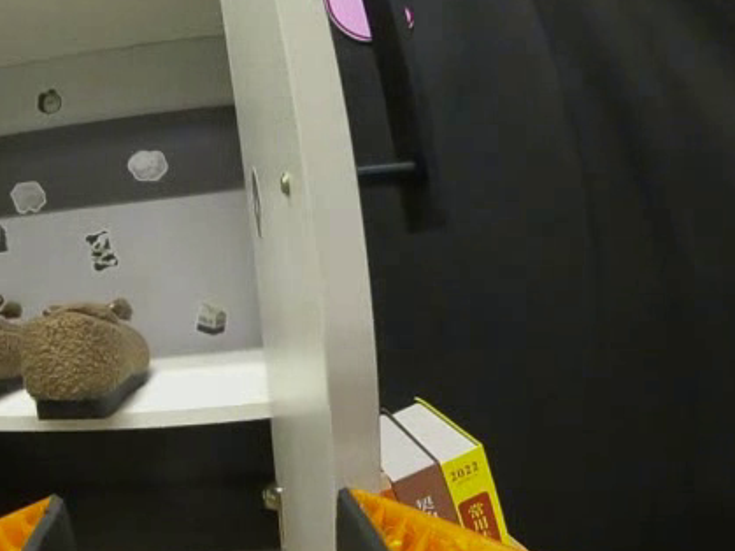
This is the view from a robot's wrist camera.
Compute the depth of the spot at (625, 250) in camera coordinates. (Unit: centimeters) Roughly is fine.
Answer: 83 cm
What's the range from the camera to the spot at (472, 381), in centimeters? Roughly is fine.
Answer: 82 cm
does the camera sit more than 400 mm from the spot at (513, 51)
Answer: yes
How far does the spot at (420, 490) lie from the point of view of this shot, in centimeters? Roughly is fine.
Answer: 46 cm
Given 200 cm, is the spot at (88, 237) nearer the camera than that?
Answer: yes
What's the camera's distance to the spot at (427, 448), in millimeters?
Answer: 506 mm
